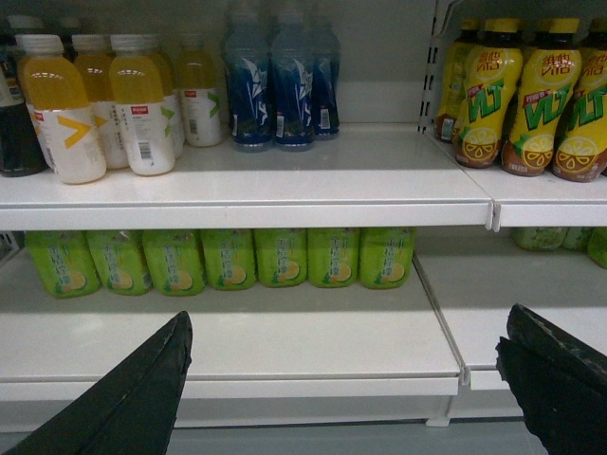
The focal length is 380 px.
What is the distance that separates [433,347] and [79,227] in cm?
55.4

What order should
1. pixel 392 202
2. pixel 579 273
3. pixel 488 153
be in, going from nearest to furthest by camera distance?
pixel 392 202, pixel 488 153, pixel 579 273

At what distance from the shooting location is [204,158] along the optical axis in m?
0.624

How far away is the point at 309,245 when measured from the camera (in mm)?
701

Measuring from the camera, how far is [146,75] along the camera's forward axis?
1.639 ft

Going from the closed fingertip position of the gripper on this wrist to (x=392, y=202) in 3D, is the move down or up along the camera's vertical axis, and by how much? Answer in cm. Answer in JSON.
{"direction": "up", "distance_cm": 6.4}

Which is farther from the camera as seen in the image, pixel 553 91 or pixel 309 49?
pixel 309 49

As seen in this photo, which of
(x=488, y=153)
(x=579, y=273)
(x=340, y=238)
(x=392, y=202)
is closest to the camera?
(x=392, y=202)

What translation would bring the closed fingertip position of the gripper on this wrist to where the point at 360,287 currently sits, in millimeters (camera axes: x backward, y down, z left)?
(-643, 82, -89)

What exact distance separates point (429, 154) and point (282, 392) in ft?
1.522

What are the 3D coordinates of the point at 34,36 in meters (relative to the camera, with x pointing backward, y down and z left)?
(-0.451, -0.236, 0.330)

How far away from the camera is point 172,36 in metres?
0.650

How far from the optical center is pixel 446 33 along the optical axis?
0.697 meters

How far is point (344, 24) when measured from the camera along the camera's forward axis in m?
0.683

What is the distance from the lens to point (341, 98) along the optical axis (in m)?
0.752

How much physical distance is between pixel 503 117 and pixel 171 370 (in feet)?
1.970

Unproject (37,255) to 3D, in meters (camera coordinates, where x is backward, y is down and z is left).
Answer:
(-0.661, 0.038, 0.481)

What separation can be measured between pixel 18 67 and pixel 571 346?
26.42 inches

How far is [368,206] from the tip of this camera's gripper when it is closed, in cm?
39.2

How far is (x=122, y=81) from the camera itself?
494 millimetres

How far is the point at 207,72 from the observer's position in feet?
2.085

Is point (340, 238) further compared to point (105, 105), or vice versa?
point (340, 238)

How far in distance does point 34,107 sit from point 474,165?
2.032ft

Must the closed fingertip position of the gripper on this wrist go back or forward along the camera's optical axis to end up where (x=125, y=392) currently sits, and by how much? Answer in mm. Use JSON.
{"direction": "back", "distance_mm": 31}

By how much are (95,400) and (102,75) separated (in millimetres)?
572

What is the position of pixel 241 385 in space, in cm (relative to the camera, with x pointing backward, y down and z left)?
(-57.7, 23.2, 10.6)
